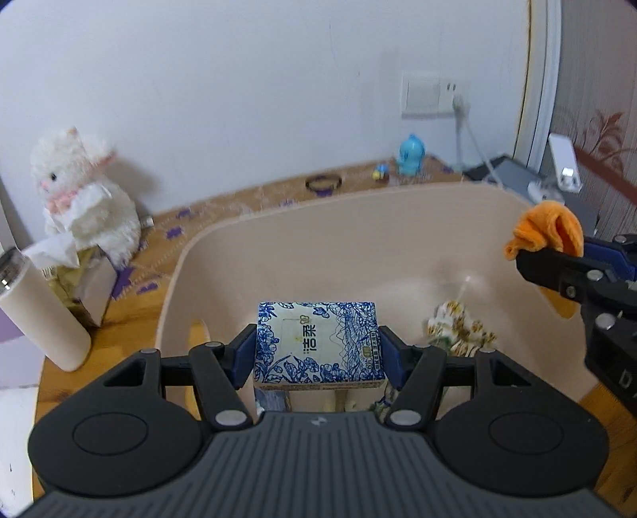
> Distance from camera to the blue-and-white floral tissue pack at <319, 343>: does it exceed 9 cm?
Yes.
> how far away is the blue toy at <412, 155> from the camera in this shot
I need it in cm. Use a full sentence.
The blue toy at <412, 155> lies at roughly 48.8 cm from the camera.
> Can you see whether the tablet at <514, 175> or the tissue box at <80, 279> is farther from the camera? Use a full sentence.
Of the pair the tablet at <514, 175> and the tissue box at <80, 279>, the one farther out is the tablet.
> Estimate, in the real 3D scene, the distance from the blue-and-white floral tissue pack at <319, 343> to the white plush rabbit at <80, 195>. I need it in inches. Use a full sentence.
In the real scene, the blue-and-white floral tissue pack at <319, 343> and the white plush rabbit at <80, 195> are separated by 15.2 in, point to point.
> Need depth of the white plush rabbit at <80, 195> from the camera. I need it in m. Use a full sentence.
The distance between the lens and the white plush rabbit at <80, 195> is 0.302 m.
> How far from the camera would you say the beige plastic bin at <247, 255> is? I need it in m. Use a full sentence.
The beige plastic bin at <247, 255> has a depth from the camera of 0.245 m.
